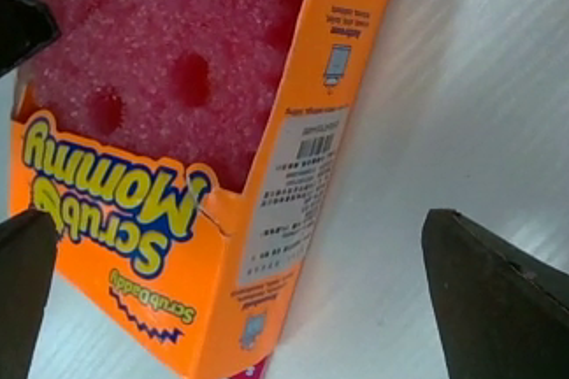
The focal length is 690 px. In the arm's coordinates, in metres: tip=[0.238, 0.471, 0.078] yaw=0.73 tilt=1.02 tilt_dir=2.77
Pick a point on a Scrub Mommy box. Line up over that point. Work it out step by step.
Scrub Mommy box: pixel (139, 211)
Where the gripper would land: (363, 199)
Offset right in the image ≈ -0.047 m
Offset up in the image ≈ -0.003 m
Image right, in the arm's axes = (cos(yaw), sin(yaw)) = (cos(0.73), sin(0.73)) = (0.745, 0.667)
Image up, in the arm's axes = (-sin(yaw), cos(yaw)) = (-0.667, 0.745)
Move = offset right × image right + offset up × image up = -0.047 × (0.745, 0.667) + (-0.003) × (-0.667, 0.745) = (-0.033, -0.034) m
New position = tip + move = (0.238, 0.471) + (-0.033, -0.034) = (0.205, 0.437) m
Distance to move = √((-0.033)² + (-0.034)²) = 0.047 m
Lined up to begin with (within 0.02 m)? 0.047 ≥ 0.02, so no
